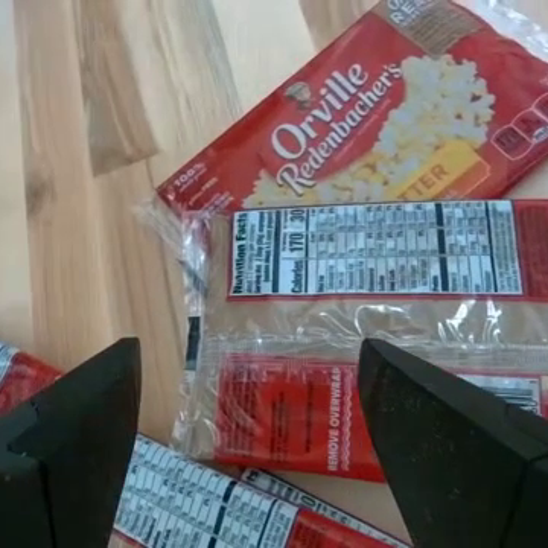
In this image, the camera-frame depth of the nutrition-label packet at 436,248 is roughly 19 centimeters.
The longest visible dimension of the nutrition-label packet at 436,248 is 11 centimeters.
